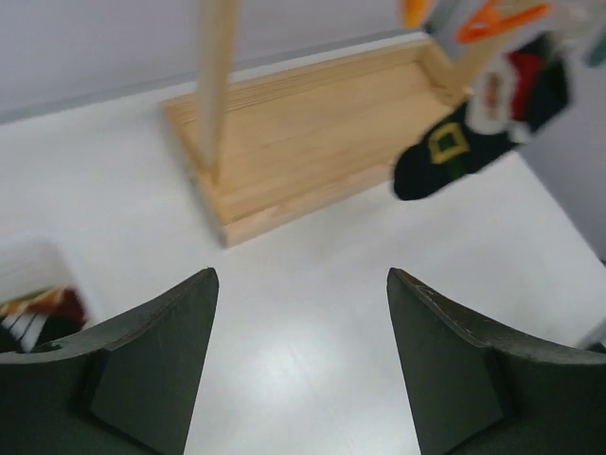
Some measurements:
Depth reading at pixel (42, 235)? 38.1 centimetres
How far away does pixel (79, 344) sit from the point where this was shot? 7.5 centimetres
Pixel (487, 183) from pixel (42, 235), distance? 71.5 centimetres
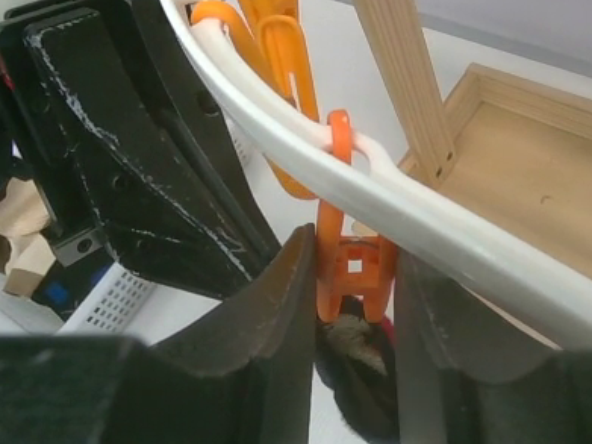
Depth reading at pixel (140, 238)? 21.9 centimetres
How far away does pixel (565, 88) sit from the point where this was shot? 63.7 centimetres
Pixel (565, 88) from pixel (560, 334), distance? 62.0 centimetres
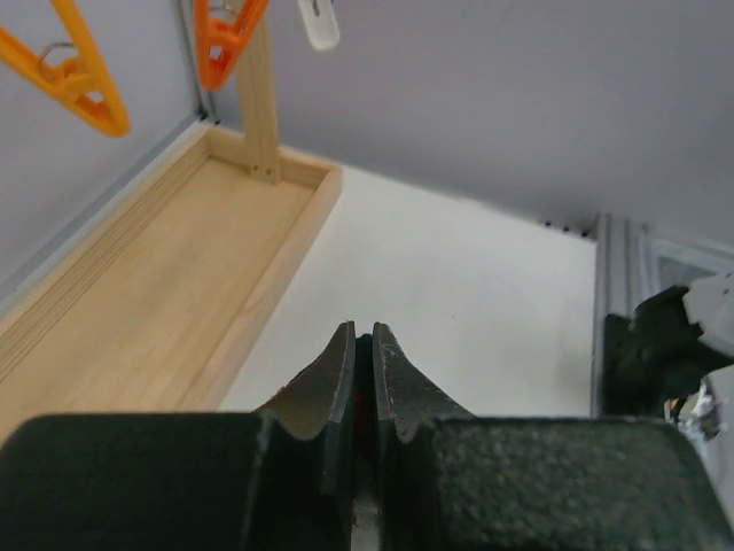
Depth reading at pixel (26, 440)? 3.3 centimetres
How far away does pixel (531, 28) sit from the point where this was shot? 57.8 centimetres
Pixel (149, 511) from pixel (227, 177), distance? 72.5 centimetres
